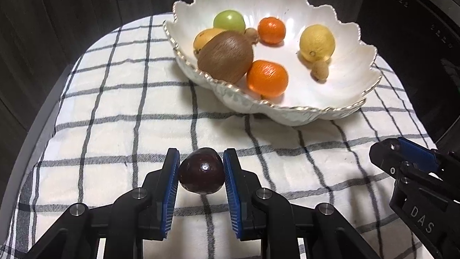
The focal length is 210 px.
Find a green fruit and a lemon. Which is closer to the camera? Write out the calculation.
Green fruit: at (229, 22), depth ≈ 27.9 cm
Lemon: at (317, 42), depth ≈ 24.2 cm
Compare the depths: 24.2 < 27.9
Closer: lemon
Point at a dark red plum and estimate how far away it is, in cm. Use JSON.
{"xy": [202, 174], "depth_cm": 10.4}
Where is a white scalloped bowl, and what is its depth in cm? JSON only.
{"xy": [349, 74], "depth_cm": 23.3}
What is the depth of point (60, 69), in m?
0.891
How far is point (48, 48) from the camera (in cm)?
76.9
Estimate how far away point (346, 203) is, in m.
0.149
